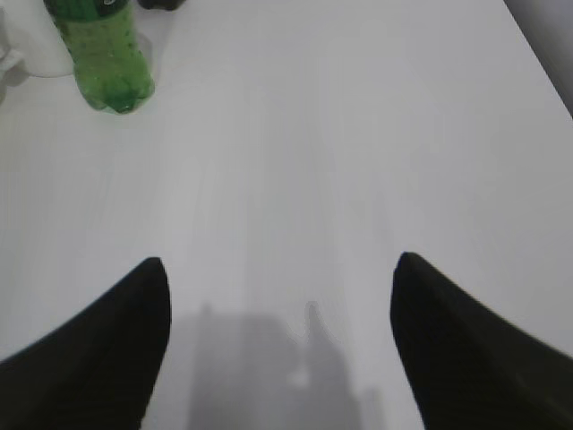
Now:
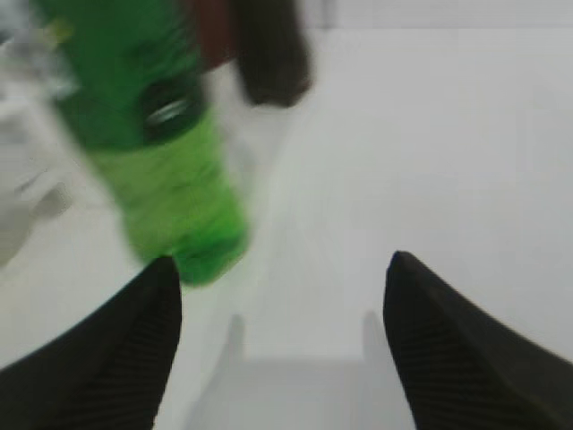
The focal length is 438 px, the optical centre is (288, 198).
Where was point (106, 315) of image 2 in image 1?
on the gripper
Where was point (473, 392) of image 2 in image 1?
on the gripper
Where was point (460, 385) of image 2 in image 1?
on the gripper
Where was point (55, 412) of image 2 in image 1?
on the gripper
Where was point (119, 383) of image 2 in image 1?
on the gripper
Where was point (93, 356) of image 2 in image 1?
on the gripper
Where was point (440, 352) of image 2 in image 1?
on the gripper
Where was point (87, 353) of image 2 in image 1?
on the gripper
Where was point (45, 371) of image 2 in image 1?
on the gripper
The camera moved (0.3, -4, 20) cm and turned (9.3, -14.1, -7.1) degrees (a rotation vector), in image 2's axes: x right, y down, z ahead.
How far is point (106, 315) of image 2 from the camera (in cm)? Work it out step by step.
In image 1: it moves with the camera, so can't triangulate
Estimated depth: about 8.8 cm
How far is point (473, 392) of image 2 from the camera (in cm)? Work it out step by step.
In image 1: it moves with the camera, so can't triangulate
Estimated depth: about 7.0 cm
